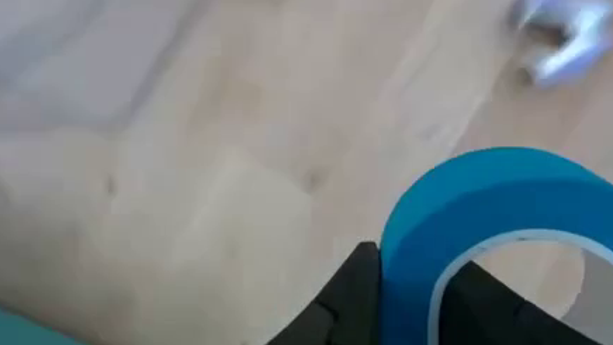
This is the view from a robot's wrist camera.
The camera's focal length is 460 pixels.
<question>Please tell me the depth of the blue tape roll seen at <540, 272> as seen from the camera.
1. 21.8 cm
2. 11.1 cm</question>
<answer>1</answer>
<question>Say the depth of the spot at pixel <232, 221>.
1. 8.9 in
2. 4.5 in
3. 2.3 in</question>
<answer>1</answer>
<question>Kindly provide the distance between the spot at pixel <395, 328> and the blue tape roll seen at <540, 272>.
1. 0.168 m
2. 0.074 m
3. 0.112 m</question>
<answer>1</answer>
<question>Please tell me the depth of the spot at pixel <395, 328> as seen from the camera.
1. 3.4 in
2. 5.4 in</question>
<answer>1</answer>
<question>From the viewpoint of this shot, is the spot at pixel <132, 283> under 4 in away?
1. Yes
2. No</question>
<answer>2</answer>
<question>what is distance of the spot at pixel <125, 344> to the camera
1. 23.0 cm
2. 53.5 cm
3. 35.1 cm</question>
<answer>1</answer>
